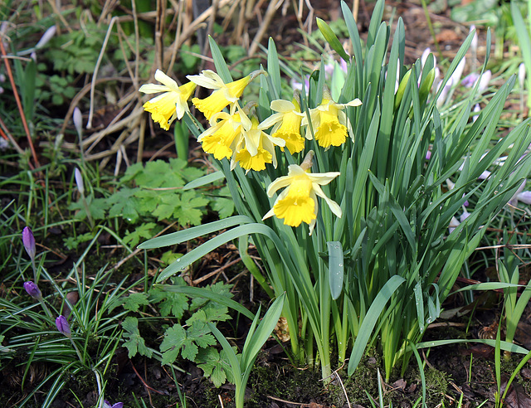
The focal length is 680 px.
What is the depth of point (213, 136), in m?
0.528
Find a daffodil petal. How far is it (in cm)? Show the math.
Location: (207, 80)
Opposite edges: (187, 76), (224, 84)
Apparent size = √((224 - 187)² + (84 - 76)²) = 38 px
Real size ≈ 3.0 cm
Distance from the camera = focal length · real size / apparent size = 680 · 3.0 / 38 = 53.7 cm
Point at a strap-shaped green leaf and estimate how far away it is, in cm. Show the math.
Location: (372, 320)
Opposite edges: (348, 374), (396, 274)
Apparent size = √((396 - 348)² + (374 - 274)²) = 111 px
Real size ≈ 9.1 cm
Distance from the camera = focal length · real size / apparent size = 680 · 9.1 / 111 = 55.7 cm
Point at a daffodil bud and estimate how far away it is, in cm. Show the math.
Location: (401, 89)
Opposite edges: (395, 109), (410, 69)
Apparent size = √((410 - 395)² + (109 - 69)²) = 43 px
Real size ≈ 3.6 cm
Distance from the camera = focal length · real size / apparent size = 680 · 3.6 / 43 = 56.9 cm
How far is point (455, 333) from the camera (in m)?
0.702
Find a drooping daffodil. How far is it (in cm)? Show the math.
Location: (301, 195)
Opposite edges: (280, 218), (329, 172)
Apparent size = √((329 - 280)² + (218 - 172)²) = 67 px
Real size ≈ 5.0 cm
Distance from the camera = focal length · real size / apparent size = 680 · 5.0 / 67 = 50.7 cm
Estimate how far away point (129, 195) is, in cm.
83.4
